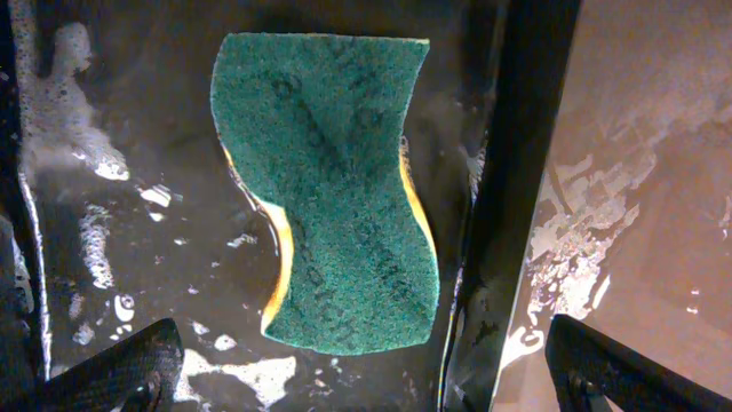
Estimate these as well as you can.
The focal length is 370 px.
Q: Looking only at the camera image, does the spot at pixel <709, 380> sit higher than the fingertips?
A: no
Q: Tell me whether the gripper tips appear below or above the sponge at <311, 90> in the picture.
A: below
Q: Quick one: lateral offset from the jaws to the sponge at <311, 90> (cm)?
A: left by 1.7 cm
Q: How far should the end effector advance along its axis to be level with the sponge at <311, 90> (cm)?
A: around 5.3 cm
